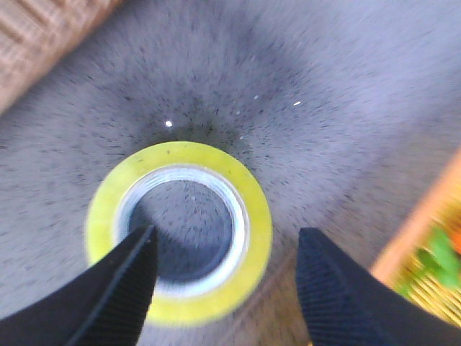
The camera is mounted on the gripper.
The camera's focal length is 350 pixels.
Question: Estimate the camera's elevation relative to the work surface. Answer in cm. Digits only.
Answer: 26

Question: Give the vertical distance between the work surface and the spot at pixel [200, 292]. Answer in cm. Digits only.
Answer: 4

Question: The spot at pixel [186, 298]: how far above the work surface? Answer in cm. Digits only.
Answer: 4

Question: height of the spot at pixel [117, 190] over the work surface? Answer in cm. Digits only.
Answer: 4

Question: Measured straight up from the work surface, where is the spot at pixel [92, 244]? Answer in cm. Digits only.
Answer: 4

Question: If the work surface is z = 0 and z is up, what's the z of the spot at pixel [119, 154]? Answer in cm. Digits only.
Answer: 0

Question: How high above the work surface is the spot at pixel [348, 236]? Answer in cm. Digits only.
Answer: 0

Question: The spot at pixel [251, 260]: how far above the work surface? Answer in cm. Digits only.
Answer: 4

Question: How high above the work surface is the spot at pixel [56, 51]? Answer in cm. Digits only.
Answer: 2

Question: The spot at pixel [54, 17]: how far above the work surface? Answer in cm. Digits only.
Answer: 3

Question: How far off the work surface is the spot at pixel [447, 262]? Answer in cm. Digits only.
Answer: 4

